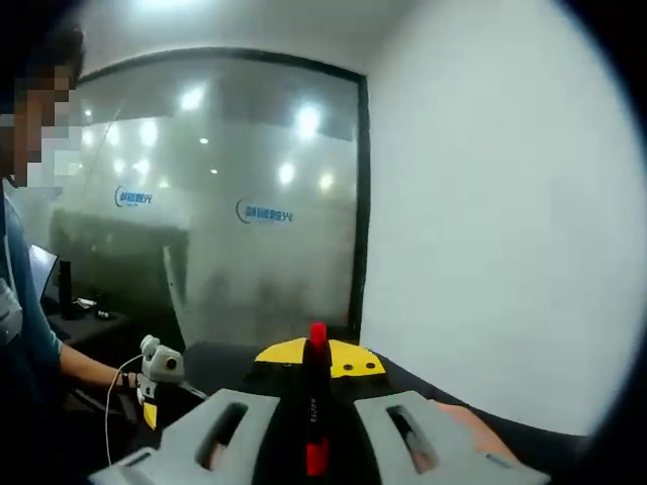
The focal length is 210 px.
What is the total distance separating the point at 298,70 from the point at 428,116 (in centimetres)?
89.8

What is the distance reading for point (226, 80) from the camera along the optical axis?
859 millimetres

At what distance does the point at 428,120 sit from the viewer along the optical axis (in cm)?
59.0

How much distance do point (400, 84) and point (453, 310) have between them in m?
0.936

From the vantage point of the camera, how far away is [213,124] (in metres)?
0.829

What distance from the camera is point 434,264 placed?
1.823 ft

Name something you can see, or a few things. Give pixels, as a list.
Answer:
- glass partition (222,202)
- pen (316,404)

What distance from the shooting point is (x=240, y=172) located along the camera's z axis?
85.3 centimetres

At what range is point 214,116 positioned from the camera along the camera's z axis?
2.728ft

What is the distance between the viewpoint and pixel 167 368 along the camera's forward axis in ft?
0.815

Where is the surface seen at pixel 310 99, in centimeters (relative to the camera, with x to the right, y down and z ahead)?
(-5.9, -78.5, 99.3)

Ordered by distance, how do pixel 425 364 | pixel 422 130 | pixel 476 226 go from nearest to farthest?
1. pixel 476 226
2. pixel 425 364
3. pixel 422 130

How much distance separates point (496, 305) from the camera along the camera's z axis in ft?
1.099

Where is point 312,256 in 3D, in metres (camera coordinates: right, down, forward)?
(-0.037, 0.062, 0.913)

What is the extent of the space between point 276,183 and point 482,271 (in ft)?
2.716

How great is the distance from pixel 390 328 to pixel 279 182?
0.749m

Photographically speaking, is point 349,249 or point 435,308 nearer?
point 435,308

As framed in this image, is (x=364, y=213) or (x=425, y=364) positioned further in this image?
(x=364, y=213)
